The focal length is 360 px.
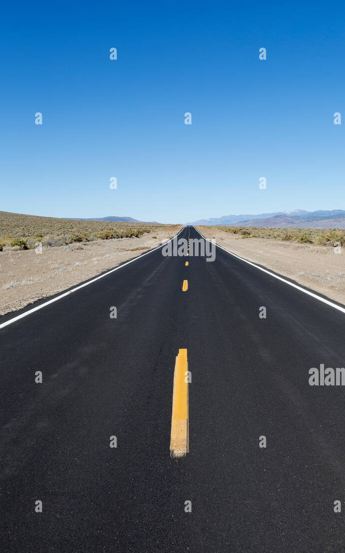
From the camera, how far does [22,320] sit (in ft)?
26.2

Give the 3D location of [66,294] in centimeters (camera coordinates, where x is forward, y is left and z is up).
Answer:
(1089, 318, -55)

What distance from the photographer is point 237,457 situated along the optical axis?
307 cm

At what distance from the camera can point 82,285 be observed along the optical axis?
495 inches

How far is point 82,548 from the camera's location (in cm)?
229

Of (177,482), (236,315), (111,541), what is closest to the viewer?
(111,541)

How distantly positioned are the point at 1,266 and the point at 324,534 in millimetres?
18652

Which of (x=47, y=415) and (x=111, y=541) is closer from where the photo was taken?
(x=111, y=541)

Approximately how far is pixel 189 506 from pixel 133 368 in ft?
8.66

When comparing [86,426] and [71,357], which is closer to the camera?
[86,426]

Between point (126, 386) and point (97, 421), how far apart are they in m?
0.81

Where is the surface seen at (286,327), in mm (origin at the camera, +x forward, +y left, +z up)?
(6961, -2255, -1013)

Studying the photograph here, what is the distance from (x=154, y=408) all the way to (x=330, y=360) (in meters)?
2.84

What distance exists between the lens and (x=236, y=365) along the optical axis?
5.13 m

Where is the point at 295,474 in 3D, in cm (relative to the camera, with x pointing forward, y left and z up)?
(285, -100, -160)

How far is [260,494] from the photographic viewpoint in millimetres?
2644

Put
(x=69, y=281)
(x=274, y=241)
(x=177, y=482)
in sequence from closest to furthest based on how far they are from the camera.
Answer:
1. (x=177, y=482)
2. (x=69, y=281)
3. (x=274, y=241)

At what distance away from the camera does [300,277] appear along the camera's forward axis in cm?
1374

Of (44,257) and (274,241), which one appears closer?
(44,257)

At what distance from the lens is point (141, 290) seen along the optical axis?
11346 mm

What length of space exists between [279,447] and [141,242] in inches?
1564

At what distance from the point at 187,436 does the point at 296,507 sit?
1.16m

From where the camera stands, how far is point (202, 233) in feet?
228
